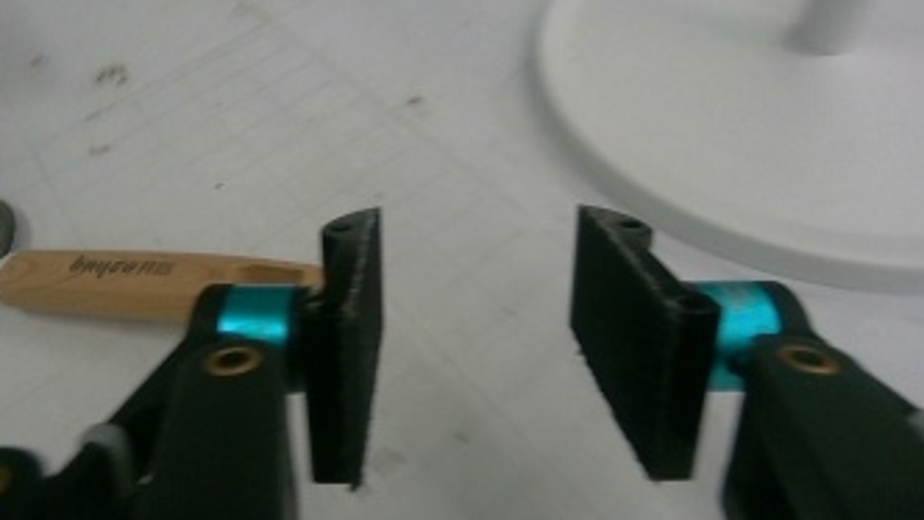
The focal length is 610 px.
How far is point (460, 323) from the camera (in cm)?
18.2
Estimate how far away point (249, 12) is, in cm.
31.3
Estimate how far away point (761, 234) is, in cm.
17.5
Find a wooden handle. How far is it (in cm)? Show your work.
Location: (112, 285)
Edges: (154, 318), (157, 254)
Size in the image = sqrt((157 - 154)^2 + (318 - 254)^2) = 64 px
Real size: about 1.9 cm
Depth = focal length * real size / size in the image = 610 * 1.9 / 64 = 18.1 cm
